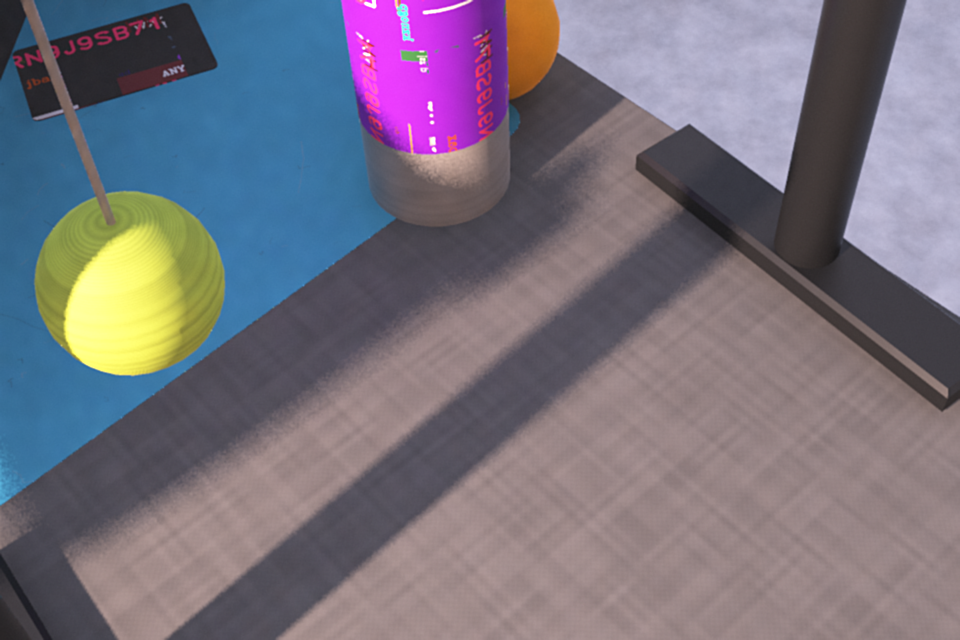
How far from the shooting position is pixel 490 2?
44.8cm

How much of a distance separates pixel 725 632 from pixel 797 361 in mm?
114

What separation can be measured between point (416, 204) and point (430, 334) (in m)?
0.06

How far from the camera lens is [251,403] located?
46.6 centimetres

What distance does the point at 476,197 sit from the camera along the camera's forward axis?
51.2 centimetres

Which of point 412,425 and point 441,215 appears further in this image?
point 441,215

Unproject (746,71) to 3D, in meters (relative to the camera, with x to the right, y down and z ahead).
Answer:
(0.412, -0.384, 1.969)

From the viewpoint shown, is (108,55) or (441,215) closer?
(441,215)

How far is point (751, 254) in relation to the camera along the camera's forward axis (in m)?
0.49

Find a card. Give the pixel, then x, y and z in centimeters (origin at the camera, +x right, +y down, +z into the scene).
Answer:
(116, 60), at (-16.9, -12.1, 59.2)

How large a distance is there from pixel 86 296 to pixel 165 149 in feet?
1.01

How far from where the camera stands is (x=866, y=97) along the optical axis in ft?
1.37

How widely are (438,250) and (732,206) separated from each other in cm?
11.8

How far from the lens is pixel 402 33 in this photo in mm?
444

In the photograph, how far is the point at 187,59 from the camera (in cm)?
59.1

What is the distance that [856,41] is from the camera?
1.308ft

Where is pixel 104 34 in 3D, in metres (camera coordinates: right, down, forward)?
(-0.178, -0.135, 0.605)

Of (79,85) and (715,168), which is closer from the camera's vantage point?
(715,168)
